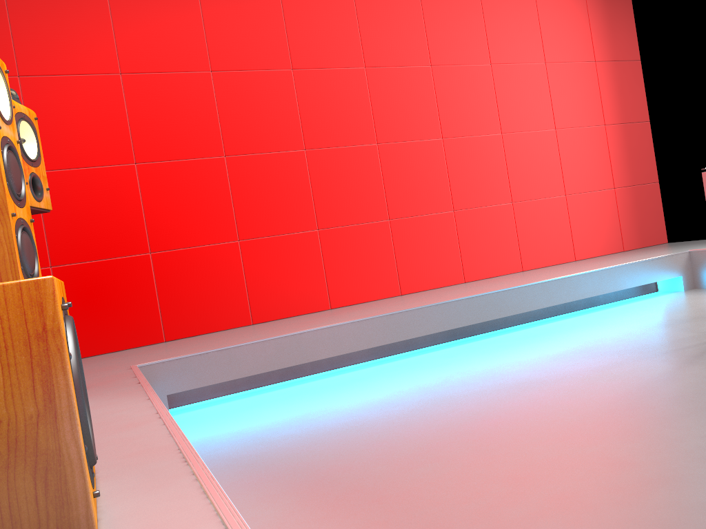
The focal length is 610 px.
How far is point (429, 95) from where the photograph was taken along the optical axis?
414 centimetres

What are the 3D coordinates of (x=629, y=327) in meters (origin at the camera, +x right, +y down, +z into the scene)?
(1.36, 0.31, 3.00)

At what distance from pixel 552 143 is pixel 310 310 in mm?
2261

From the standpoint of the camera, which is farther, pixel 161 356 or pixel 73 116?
pixel 73 116

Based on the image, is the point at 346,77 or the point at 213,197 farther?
the point at 346,77

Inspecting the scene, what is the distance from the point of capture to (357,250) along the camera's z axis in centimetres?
388

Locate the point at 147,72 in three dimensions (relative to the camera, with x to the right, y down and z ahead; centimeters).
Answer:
(-115, -107, 342)

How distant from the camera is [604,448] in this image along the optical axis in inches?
59.7

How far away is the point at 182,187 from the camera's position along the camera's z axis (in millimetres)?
3464

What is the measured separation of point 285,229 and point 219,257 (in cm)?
44

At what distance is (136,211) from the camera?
3.36m

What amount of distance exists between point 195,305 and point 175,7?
171 centimetres

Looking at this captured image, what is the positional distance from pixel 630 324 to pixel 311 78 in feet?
7.63

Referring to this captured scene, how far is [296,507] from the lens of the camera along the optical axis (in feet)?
4.77

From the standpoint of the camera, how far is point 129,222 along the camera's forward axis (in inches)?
132

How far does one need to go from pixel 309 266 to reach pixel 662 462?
2.59 meters

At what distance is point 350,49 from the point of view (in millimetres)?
3923

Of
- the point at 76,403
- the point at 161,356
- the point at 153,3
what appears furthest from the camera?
the point at 153,3

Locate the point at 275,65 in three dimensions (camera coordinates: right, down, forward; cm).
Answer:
(-47, -121, 372)

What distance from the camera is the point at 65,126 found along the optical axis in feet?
10.6

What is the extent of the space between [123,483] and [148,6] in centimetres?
311

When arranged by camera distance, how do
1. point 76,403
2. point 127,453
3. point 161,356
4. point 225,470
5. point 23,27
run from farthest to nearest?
point 23,27 → point 161,356 → point 225,470 → point 127,453 → point 76,403

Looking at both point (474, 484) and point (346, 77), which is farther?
point (346, 77)
